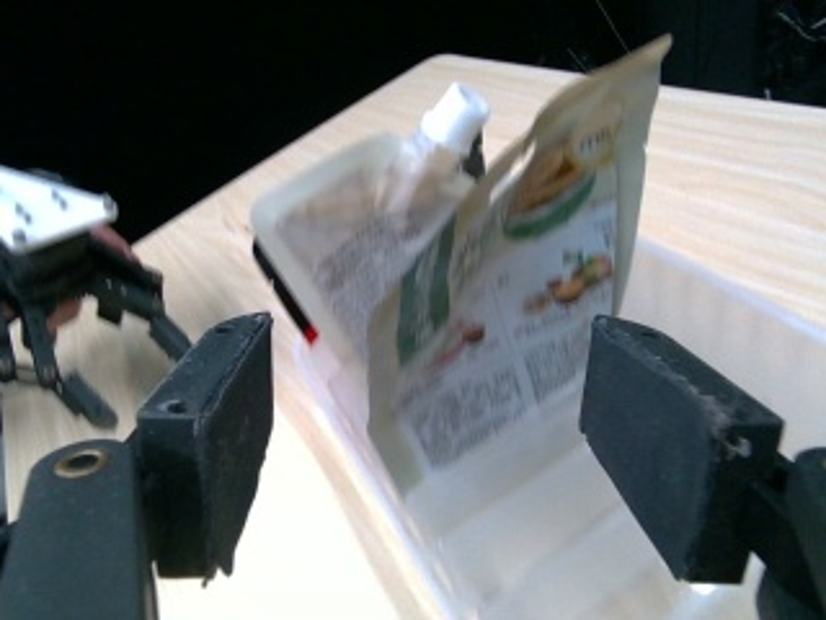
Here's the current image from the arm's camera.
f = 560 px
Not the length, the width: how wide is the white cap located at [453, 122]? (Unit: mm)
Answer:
17 millimeters
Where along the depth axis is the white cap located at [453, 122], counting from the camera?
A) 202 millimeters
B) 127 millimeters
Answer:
A
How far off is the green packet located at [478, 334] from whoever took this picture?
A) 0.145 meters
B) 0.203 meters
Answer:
B
